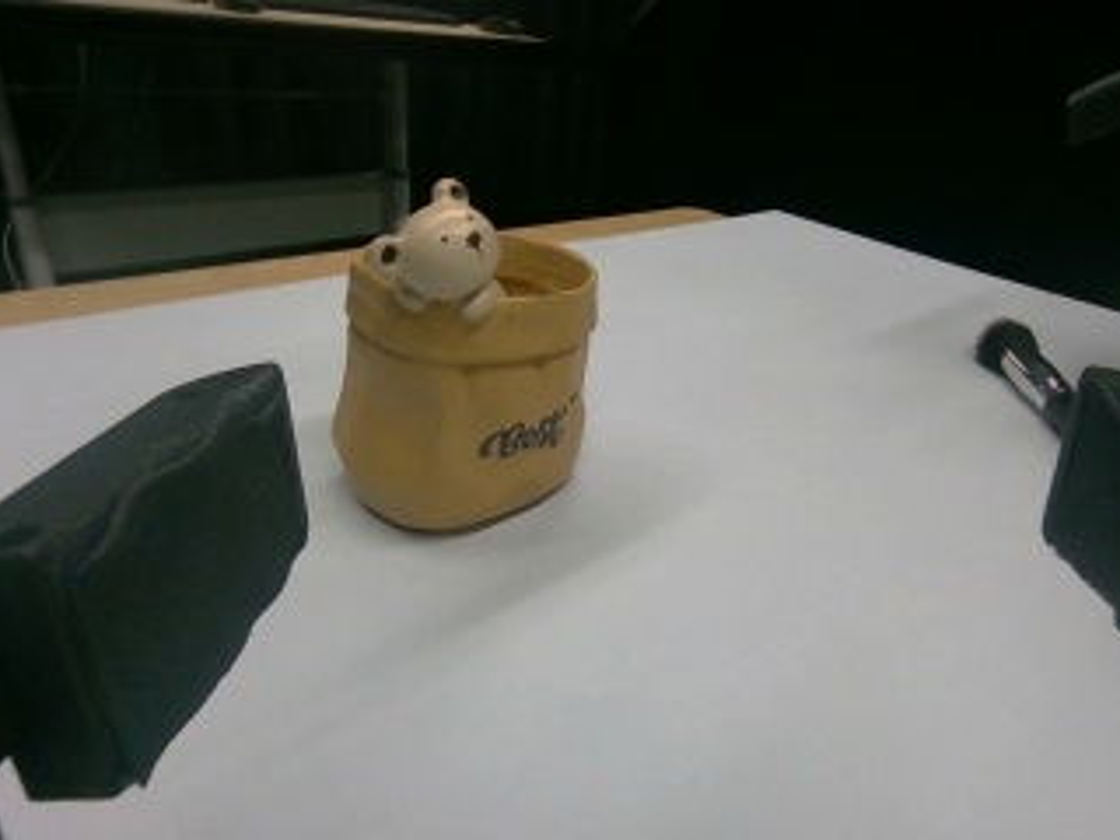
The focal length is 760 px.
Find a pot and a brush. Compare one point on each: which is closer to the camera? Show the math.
Pot: pixel (467, 397), depth ≈ 21.9 cm
Brush: pixel (1027, 372), depth ≈ 38.8 cm
Comparison: 21.9 < 38.8
Closer: pot
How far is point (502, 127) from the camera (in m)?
2.375
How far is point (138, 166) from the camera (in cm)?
162.6
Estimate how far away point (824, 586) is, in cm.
24.0
